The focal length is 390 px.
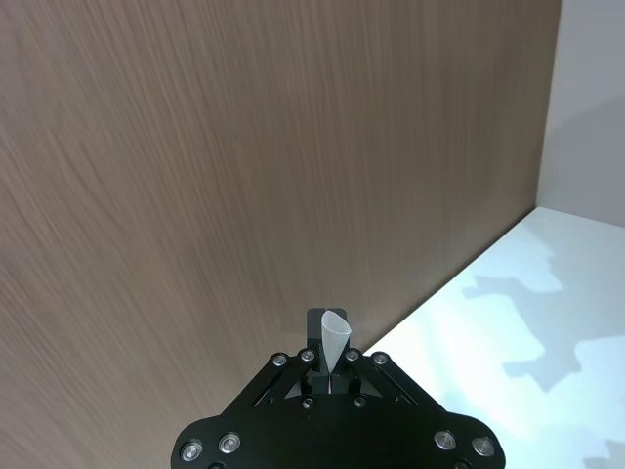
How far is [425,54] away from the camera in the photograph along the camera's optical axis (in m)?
0.415

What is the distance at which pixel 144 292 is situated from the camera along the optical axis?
0.302 metres

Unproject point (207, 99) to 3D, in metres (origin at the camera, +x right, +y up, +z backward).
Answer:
(-0.077, 0.102, -0.285)

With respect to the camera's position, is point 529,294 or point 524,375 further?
point 529,294

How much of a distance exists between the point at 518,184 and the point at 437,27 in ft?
1.200

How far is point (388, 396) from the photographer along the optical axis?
143mm

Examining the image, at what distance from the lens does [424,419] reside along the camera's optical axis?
129 mm

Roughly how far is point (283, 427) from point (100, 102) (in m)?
0.227

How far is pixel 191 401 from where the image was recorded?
36.7cm

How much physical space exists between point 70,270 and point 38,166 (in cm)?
7.3

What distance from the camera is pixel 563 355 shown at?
463 millimetres

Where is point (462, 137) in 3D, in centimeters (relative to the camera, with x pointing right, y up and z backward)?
(20.2, 13.3, -51.2)

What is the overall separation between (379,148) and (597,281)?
0.403m

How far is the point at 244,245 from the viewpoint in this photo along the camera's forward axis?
0.348 metres

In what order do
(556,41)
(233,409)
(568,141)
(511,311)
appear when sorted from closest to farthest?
(233,409) < (511,311) < (556,41) < (568,141)

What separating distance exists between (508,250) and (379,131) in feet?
1.241

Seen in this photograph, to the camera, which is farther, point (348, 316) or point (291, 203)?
point (348, 316)

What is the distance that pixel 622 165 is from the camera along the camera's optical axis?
602 mm

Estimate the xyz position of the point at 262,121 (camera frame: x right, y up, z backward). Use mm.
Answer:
(-41, 96, -320)

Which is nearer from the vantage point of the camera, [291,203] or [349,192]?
[291,203]

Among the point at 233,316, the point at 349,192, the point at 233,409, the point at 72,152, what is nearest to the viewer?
the point at 233,409

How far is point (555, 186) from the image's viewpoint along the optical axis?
0.699 metres

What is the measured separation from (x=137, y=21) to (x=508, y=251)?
62.0cm
